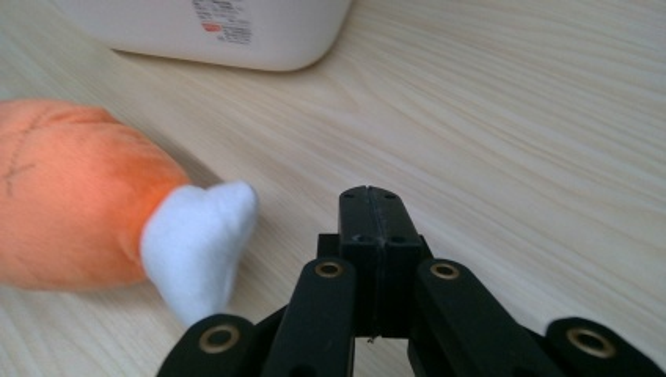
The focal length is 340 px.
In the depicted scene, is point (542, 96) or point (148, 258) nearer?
point (148, 258)

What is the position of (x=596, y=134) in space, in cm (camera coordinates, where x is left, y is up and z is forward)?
(-13.4, 2.7, 17.3)

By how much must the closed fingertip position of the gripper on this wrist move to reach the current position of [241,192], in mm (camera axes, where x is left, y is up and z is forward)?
(41, 5, 8)

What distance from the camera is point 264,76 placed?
206 mm

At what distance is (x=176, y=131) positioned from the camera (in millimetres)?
190

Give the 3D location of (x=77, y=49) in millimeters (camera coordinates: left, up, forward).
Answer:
(172, 94, 229)

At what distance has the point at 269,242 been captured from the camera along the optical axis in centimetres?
15.5

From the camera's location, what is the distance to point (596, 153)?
16.7cm

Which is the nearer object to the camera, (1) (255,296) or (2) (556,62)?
(1) (255,296)

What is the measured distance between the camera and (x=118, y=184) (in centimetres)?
12.2

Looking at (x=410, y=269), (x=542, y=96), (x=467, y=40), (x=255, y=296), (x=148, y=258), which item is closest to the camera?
(x=410, y=269)

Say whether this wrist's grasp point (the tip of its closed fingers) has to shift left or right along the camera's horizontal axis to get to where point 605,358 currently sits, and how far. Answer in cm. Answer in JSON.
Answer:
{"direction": "right", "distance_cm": 3.2}

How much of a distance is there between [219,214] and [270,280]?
4.6cm

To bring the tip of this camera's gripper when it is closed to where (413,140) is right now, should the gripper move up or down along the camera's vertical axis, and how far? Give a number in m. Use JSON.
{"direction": "up", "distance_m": 0.031}

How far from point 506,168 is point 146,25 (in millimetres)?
203

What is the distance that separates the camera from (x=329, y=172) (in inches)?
6.74

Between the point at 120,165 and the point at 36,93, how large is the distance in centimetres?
14.4

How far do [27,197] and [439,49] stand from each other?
0.212 m

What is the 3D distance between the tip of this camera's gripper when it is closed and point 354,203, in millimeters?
16

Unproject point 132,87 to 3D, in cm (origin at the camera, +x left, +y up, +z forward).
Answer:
(12.3, 6.2, 20.9)

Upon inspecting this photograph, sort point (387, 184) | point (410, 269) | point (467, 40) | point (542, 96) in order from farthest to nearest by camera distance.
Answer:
1. point (467, 40)
2. point (542, 96)
3. point (387, 184)
4. point (410, 269)

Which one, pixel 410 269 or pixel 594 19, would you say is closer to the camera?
pixel 410 269

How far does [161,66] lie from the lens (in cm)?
21.6

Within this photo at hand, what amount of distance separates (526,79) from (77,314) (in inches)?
9.97

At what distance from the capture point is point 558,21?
0.215m

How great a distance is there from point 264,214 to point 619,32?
0.237 metres

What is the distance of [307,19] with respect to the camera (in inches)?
6.65
